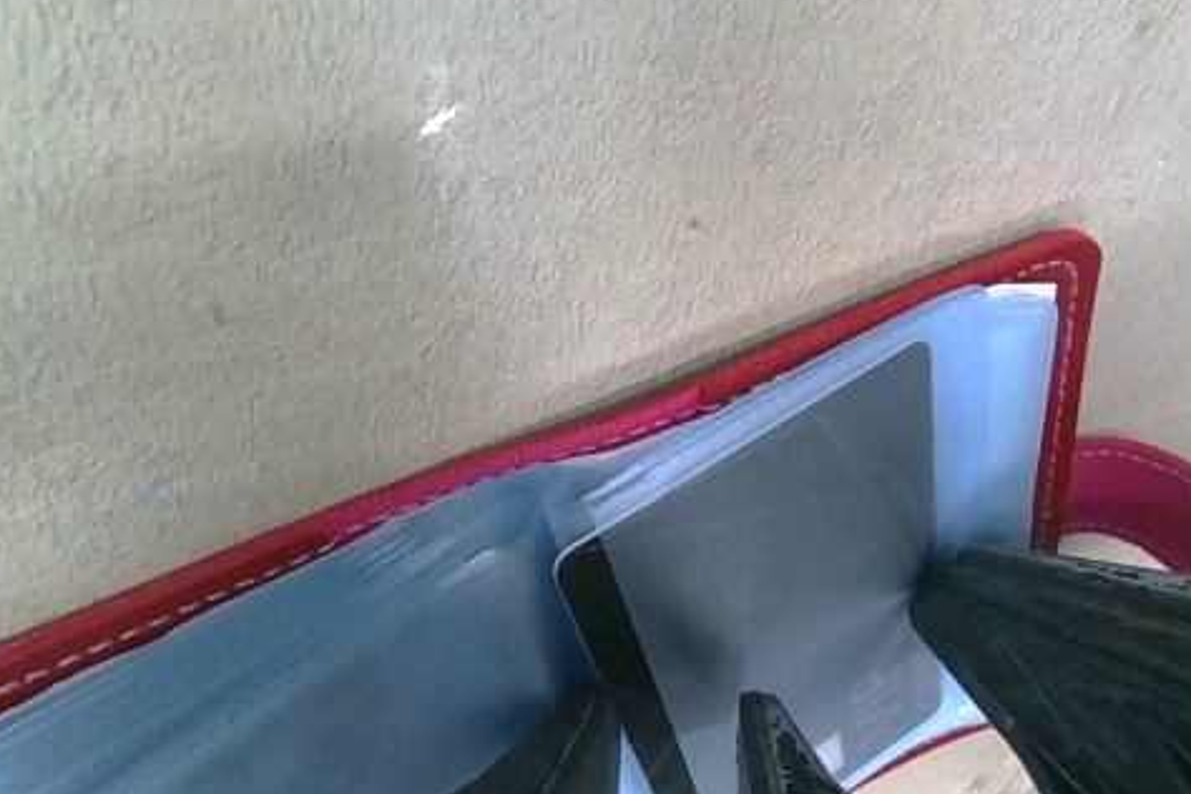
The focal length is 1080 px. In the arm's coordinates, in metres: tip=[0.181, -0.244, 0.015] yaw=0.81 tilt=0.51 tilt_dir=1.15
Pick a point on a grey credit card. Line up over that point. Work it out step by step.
Grey credit card: at (782, 551)
Where the gripper would land: (669, 700)
Gap right in the image ≈ 0.018 m
Gap up in the image ≈ 0.019 m
Image right, in the arm's axes = (cos(yaw), sin(yaw)) = (cos(0.81), sin(0.81)) = (0.689, 0.724)
Image up, in the arm's axes = (-sin(yaw), cos(yaw)) = (-0.724, 0.689)
Move = gap right * image right + gap up * image up = 0.018 * (0.689, 0.724) + 0.019 * (-0.724, 0.689) = (-0.001, 0.026) m
Goal = tip + move = (0.181, -0.244) + (-0.001, 0.026) = (0.180, -0.218) m
Distance to move = sqrt((-0.001)^2 + 0.026^2) = 0.026 m
Lined up before the move (within 0.02 m)? 0.026 >= 0.02, so no
